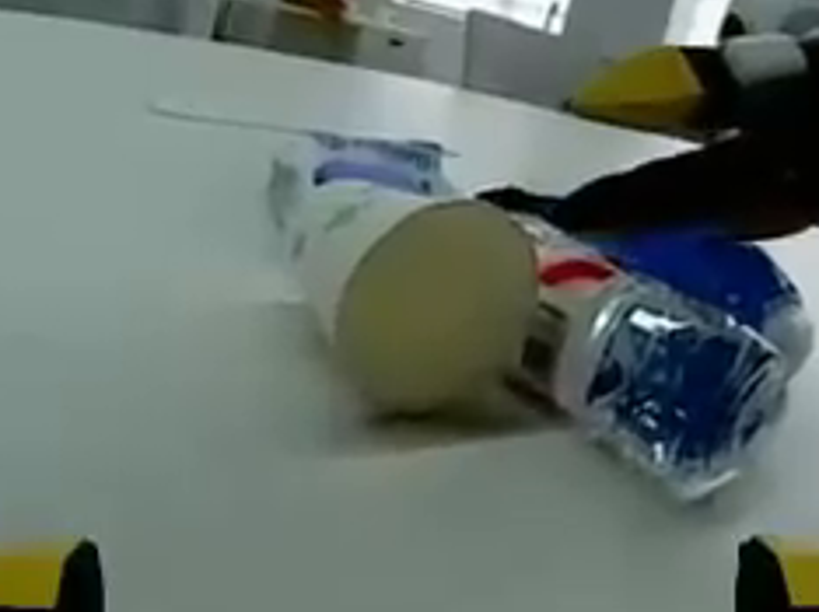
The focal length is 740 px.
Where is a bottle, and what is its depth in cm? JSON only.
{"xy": [666, 382], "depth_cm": 23.2}
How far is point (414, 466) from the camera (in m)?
0.217
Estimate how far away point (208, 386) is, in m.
0.229
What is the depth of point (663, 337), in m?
0.240
